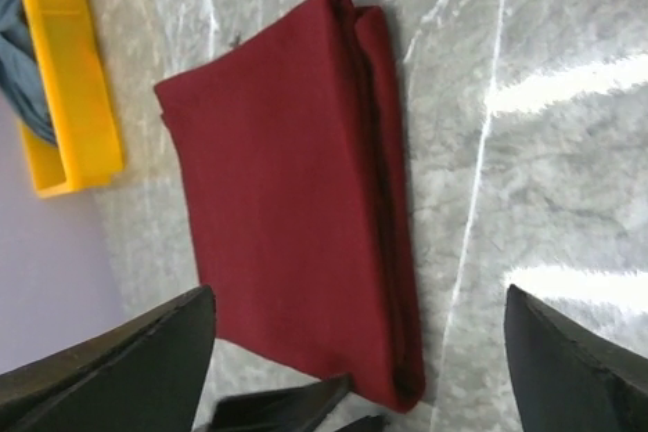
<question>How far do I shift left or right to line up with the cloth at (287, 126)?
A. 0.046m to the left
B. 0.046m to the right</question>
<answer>A</answer>
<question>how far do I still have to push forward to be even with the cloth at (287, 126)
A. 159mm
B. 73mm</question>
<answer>A</answer>
